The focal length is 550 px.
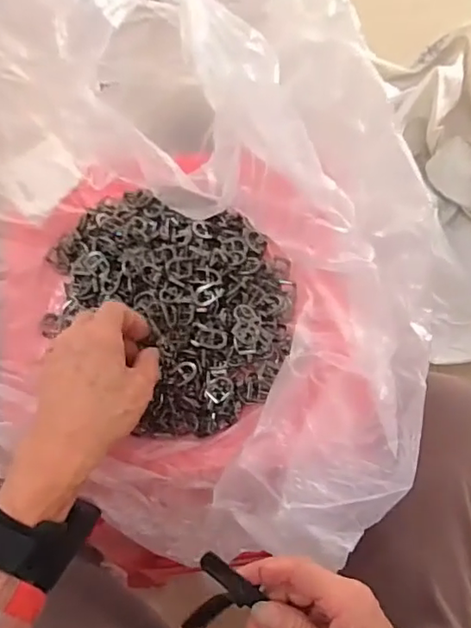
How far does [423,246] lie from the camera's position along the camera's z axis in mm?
385

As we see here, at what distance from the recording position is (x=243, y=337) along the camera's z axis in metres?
0.43

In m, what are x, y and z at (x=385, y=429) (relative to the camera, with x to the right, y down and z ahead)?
(0.102, 0.081, 0.361)

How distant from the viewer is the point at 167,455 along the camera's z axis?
398 millimetres

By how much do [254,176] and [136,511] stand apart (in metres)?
0.25

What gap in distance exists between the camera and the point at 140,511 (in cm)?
38.3

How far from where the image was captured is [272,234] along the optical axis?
1.363 ft

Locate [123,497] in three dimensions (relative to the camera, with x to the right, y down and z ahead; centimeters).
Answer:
(-8.1, 13.5, 38.2)

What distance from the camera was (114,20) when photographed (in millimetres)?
437

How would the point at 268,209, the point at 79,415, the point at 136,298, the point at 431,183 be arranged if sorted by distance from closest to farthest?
the point at 79,415 → the point at 268,209 → the point at 136,298 → the point at 431,183

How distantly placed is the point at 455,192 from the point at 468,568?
793 millimetres

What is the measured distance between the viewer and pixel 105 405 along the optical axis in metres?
0.34

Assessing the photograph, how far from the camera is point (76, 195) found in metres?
0.50

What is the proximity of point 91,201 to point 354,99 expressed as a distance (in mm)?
239

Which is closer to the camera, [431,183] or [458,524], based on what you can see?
[458,524]

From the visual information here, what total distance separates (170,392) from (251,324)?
0.268 feet

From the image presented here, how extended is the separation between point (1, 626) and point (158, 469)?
0.14 m

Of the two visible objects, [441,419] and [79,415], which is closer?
[79,415]

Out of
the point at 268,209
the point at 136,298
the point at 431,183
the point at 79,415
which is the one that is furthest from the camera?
the point at 431,183

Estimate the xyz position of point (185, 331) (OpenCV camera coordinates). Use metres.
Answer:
(-0.038, 0.019, 0.434)

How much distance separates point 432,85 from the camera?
1031 mm

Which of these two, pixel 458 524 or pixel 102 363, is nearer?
pixel 102 363

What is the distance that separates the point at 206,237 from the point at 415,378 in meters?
0.21
